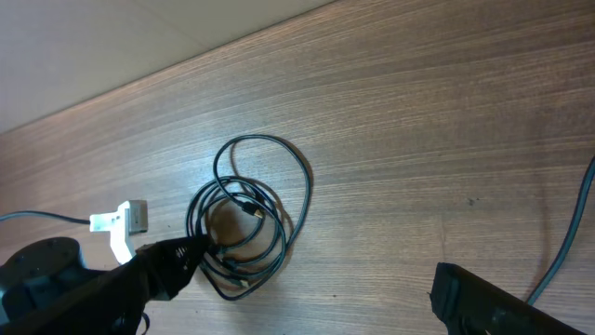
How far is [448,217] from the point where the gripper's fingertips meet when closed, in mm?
291

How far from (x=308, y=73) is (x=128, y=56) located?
0.941 ft

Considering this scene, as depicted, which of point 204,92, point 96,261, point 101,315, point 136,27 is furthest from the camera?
point 96,261

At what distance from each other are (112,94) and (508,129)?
2.076ft

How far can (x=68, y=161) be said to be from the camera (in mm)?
617

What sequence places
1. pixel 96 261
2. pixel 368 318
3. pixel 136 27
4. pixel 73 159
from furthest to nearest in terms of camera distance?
1. pixel 73 159
2. pixel 96 261
3. pixel 136 27
4. pixel 368 318

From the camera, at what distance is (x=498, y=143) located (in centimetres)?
31.3

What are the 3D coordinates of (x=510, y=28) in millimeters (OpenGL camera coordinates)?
(227, 145, -313)

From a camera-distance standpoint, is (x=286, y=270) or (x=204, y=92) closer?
(x=286, y=270)

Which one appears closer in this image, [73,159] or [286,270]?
[286,270]

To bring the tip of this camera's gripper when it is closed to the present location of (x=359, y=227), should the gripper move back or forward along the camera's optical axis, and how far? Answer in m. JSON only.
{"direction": "forward", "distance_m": 0.274}

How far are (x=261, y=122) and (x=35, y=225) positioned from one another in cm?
59.9

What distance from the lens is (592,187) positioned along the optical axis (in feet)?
0.93

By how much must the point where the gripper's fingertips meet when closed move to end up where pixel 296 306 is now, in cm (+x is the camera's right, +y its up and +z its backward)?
(0.3, -15.0, -30.4)

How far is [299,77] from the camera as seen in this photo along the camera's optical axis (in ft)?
1.35

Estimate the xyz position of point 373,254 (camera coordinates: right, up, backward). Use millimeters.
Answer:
(95, -105, -361)

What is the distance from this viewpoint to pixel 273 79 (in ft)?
1.40

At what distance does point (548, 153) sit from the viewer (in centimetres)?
29.6

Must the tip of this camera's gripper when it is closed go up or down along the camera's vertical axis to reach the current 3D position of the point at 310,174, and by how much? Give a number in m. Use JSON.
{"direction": "up", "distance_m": 0.025}

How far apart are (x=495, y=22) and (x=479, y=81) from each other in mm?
64

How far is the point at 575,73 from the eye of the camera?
29.0cm

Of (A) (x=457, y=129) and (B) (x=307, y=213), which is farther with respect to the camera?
(B) (x=307, y=213)

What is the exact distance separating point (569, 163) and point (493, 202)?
75 mm

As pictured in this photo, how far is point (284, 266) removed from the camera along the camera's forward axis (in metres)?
0.41

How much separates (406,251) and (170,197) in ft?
1.21

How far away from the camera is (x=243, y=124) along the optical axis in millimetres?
445

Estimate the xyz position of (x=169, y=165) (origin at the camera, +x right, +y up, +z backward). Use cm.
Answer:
(-20.7, 0.3, -50.1)
